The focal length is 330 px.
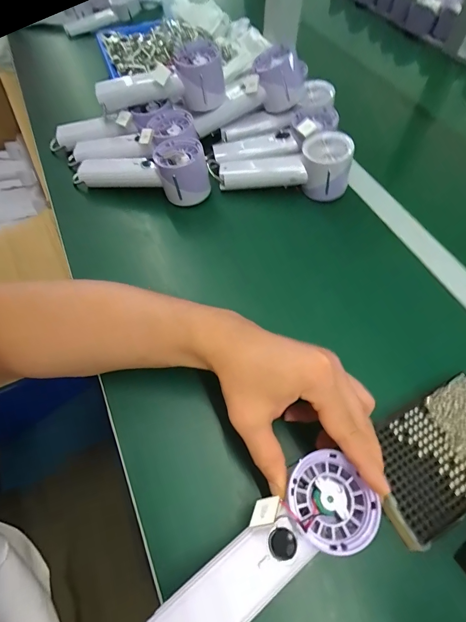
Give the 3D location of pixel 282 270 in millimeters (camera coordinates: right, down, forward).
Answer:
(91, -74, 604)

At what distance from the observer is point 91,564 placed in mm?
386

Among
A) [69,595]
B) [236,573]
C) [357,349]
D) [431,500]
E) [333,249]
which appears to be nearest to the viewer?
[236,573]

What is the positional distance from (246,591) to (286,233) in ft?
1.502

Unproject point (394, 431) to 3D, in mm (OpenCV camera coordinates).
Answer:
(143, 107, 296)

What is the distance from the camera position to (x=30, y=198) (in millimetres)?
680

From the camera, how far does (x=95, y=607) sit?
0.356 metres

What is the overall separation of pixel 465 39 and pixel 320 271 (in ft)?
1.878

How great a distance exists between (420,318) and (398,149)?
510 millimetres

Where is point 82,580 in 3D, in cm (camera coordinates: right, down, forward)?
(-16.8, 30.2, 37.3)

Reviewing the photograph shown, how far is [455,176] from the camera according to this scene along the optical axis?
0.805 m

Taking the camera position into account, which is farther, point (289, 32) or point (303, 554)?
point (289, 32)

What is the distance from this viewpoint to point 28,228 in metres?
0.470

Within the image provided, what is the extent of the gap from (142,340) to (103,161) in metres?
0.314

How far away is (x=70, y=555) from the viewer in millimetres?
392

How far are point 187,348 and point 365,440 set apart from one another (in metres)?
0.151

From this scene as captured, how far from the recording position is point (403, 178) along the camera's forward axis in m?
0.912

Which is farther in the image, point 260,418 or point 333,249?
point 333,249

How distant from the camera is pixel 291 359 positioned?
0.241m

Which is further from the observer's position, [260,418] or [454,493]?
[454,493]

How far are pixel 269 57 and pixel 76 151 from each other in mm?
304

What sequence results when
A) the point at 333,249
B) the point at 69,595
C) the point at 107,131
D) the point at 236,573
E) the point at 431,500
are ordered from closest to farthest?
the point at 236,573 → the point at 431,500 → the point at 69,595 → the point at 107,131 → the point at 333,249

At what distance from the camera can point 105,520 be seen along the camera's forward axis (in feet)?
1.404
